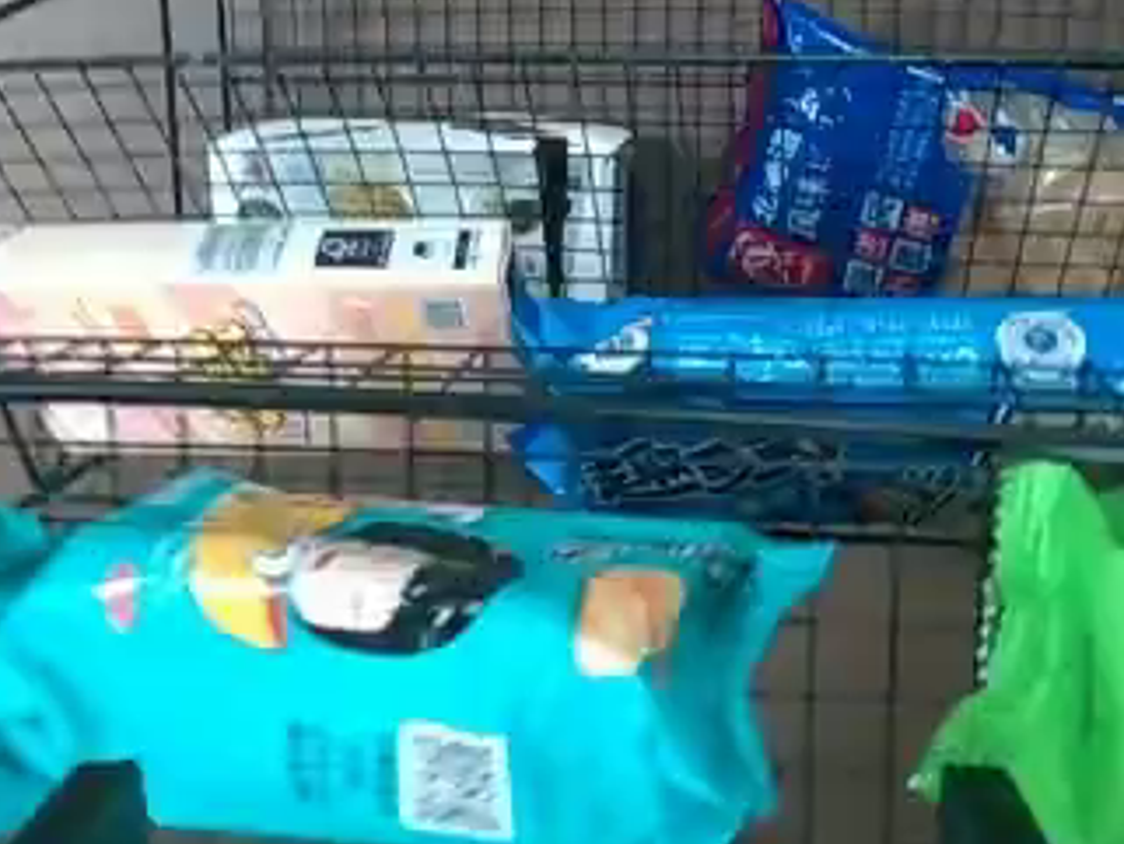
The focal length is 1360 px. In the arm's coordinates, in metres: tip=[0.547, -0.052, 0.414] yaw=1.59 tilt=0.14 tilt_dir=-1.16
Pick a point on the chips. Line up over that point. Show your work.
Chips: at (379, 646)
Going straight down, the gripper lands at: (570, 731)
Gap right in the picture ~ -0.026 m
Gap up in the picture ~ 0.007 m
Picture right, in the arm's axes = (cos(yaw), sin(yaw)) = (cos(1.59), sin(1.59)) = (-0.019, 1.000)
Picture up, in the arm's axes = (-sin(yaw), cos(yaw)) = (-1.000, -0.019)
Move = gap right * picture right + gap up * picture up = -0.026 * (-0.019, 1.000) + 0.007 * (-1.000, -0.019) = (-0.007, -0.026) m
New position = tip + move = (0.547, -0.052) + (-0.007, -0.026) = (0.540, -0.078) m
Length of the move = sqrt((-0.007)**2 + (-0.026)**2) = 0.027 m
Lined up to begin with (within 0.02 m)? 0.027 >= 0.02, so no
